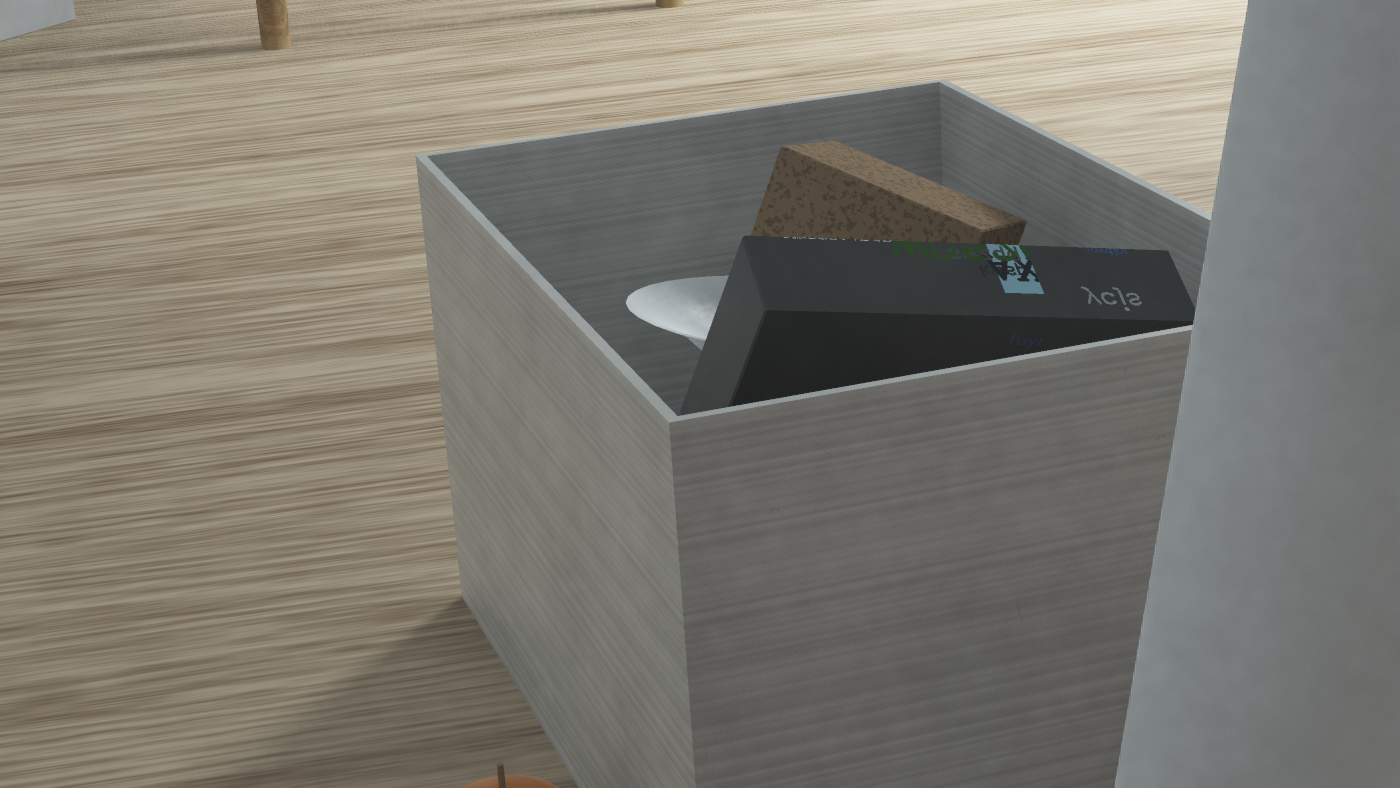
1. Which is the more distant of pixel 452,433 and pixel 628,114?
Looks like pixel 628,114.
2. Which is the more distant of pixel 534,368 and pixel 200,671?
Looks like pixel 200,671.
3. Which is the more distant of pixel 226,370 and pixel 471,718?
Looks like pixel 226,370.
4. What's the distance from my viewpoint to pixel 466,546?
Maybe 1.23 m.
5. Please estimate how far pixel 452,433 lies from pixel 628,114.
The distance is about 0.96 m.
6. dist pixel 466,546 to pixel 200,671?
0.13 m
